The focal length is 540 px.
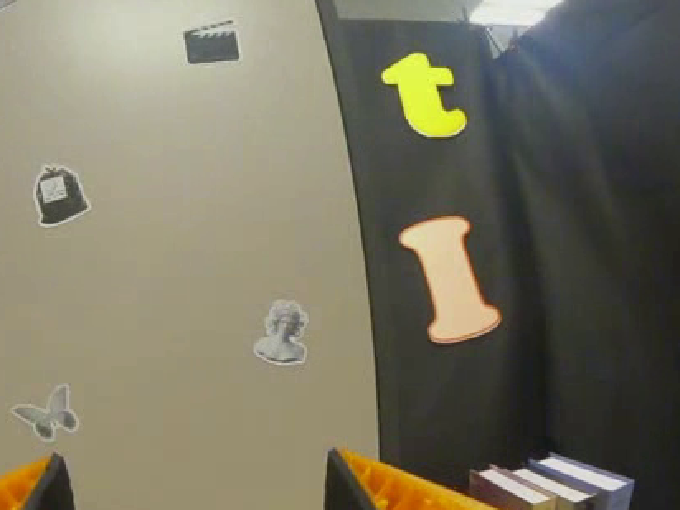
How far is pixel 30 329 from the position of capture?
1.088 ft

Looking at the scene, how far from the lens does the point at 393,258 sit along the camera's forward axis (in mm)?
1390

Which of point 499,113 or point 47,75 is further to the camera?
point 499,113

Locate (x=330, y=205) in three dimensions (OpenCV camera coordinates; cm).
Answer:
(-0.6, -4.1, 39.7)

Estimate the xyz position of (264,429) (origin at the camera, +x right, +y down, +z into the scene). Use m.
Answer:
(-0.048, 0.143, 0.364)

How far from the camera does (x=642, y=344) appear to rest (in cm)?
80.1

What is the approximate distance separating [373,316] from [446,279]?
0.95m

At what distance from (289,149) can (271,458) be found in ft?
0.85

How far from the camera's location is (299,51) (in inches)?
16.11

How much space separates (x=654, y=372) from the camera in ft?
2.52

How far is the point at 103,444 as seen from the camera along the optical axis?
333mm

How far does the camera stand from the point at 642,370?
795 millimetres

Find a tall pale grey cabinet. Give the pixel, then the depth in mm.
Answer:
(142, 279), 358 mm

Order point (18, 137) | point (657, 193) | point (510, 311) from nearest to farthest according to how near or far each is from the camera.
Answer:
point (18, 137) → point (657, 193) → point (510, 311)

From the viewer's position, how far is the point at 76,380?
33.6 cm

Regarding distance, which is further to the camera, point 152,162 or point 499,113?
point 499,113

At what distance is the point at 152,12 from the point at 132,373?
330mm

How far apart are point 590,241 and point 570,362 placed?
0.26m
